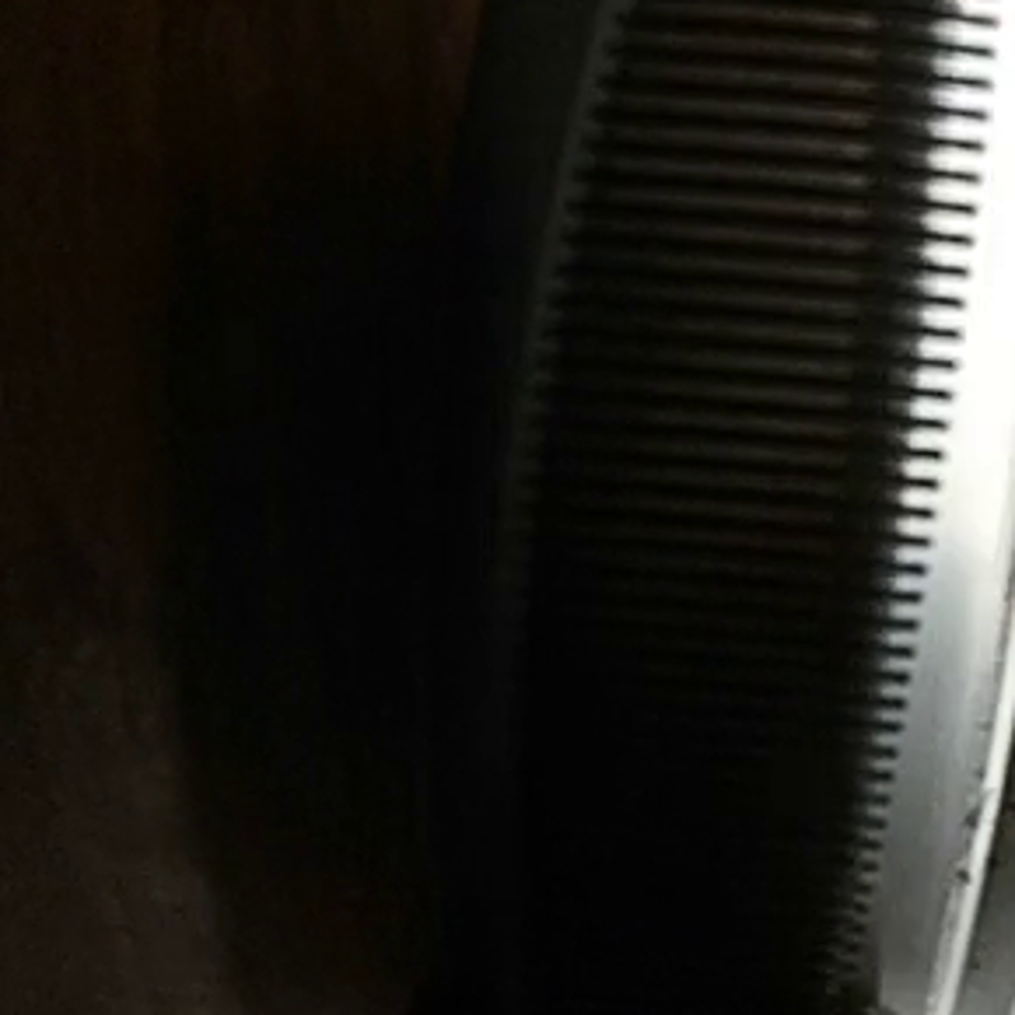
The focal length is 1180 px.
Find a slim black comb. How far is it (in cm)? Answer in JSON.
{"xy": [722, 159], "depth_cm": 7.6}
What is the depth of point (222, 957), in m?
0.092
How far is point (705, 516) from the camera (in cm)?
8.2
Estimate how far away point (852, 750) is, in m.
0.086
